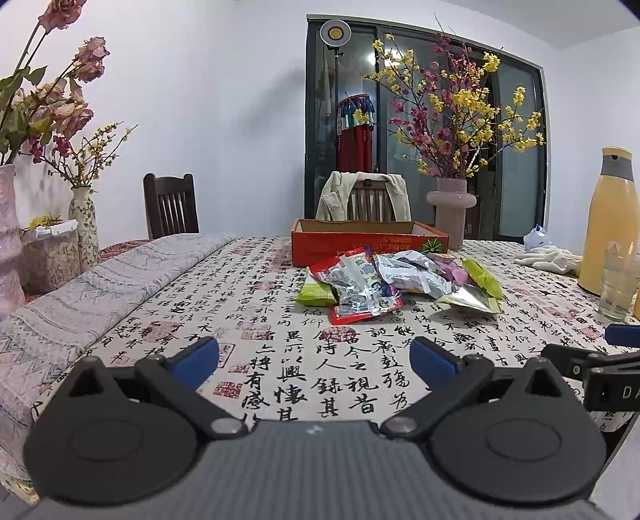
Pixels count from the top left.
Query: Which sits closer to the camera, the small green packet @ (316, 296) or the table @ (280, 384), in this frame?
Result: table
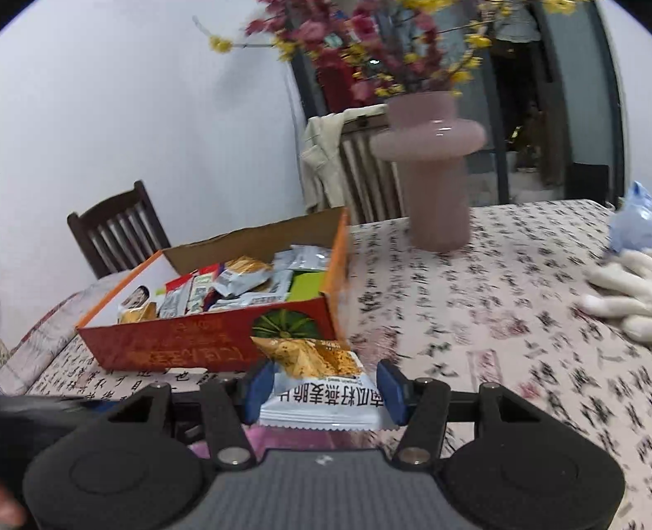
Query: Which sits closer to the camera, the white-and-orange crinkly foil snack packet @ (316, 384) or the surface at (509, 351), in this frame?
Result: white-and-orange crinkly foil snack packet @ (316, 384)
